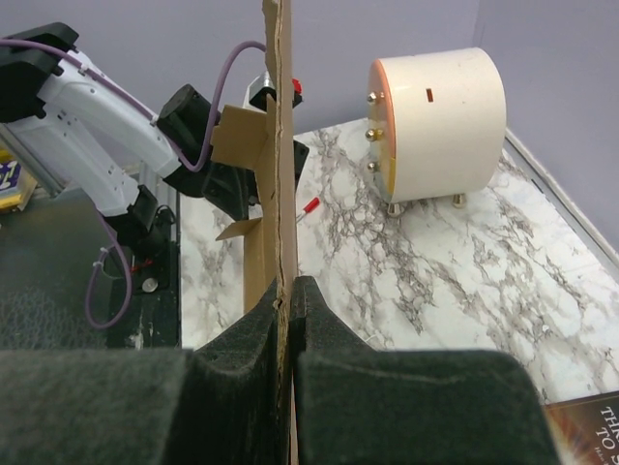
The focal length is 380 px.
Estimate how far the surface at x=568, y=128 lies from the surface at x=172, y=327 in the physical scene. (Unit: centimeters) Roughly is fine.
Somewhere around 78 cm.
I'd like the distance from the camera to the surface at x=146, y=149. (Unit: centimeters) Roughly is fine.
Around 51 cm.
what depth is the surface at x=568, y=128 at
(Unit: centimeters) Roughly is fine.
67 cm, roughly.
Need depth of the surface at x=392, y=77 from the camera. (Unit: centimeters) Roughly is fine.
57 cm or so.
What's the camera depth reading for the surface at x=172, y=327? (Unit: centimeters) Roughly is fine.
Somewhere near 65 cm.
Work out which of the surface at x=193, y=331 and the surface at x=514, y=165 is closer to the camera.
That would be the surface at x=193, y=331.
